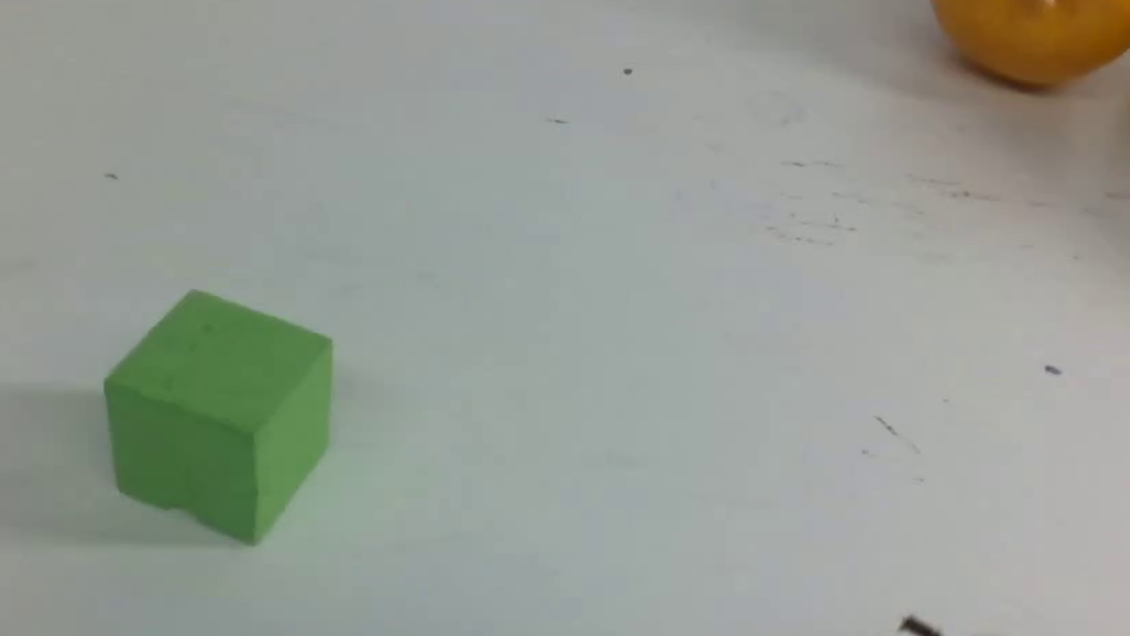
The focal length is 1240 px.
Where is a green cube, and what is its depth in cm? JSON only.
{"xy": [220, 387], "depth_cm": 25.6}
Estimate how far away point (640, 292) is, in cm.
35.5
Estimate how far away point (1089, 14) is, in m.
0.433
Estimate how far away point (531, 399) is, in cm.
31.8
